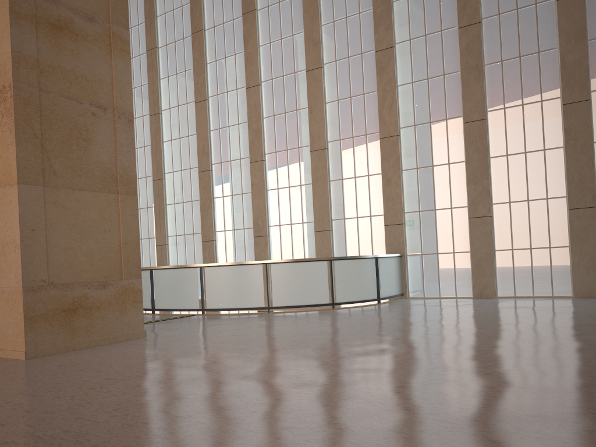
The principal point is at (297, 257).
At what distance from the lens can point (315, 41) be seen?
72.8 feet

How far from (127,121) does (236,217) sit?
40.5 feet

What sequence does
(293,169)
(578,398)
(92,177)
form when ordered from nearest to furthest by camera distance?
(578,398) → (92,177) → (293,169)

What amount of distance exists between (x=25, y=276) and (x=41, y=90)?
393cm

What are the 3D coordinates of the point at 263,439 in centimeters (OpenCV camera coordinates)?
(-32, 172, 487)

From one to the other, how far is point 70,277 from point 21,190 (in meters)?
2.08

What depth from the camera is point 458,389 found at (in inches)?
248

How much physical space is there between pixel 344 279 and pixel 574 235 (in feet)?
25.3

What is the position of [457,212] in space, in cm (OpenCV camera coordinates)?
(595, -167, 1927)

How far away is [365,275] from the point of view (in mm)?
18067

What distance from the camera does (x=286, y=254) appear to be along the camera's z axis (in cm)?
2338

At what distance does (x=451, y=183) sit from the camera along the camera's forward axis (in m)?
19.3

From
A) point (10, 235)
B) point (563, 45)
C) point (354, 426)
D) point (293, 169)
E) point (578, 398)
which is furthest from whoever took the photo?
point (293, 169)

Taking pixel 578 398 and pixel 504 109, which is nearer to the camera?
pixel 578 398

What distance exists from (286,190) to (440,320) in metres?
12.0

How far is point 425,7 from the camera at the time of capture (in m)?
19.8

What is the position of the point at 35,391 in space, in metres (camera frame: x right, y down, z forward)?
(-3.75, 1.93, 7.37)

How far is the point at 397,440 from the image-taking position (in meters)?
4.65

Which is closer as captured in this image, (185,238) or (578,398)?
(578,398)

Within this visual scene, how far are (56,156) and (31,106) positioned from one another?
109 centimetres

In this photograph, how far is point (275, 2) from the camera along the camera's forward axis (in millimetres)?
23442

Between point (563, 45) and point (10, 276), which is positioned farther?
point (563, 45)

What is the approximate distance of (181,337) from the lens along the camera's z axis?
12388 mm
